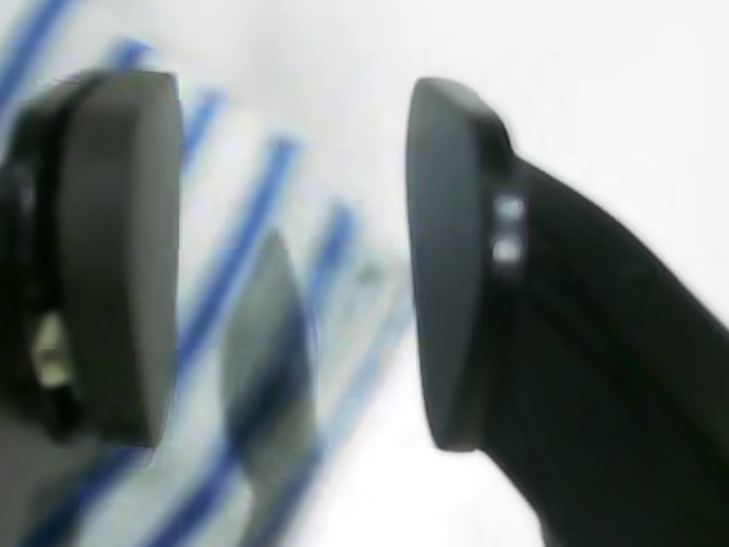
From the lens, the point at (287, 441) is about 20.5 cm away.
The point at (564, 74) sits 23.8 cm from the camera.
In camera coordinates, the point at (349, 98) has a depth of 22.5 cm.
Relative to the camera, the point at (572, 161) sits at a depth of 23.5 cm.
The range from the camera to the point at (357, 463) is 21.0 cm.
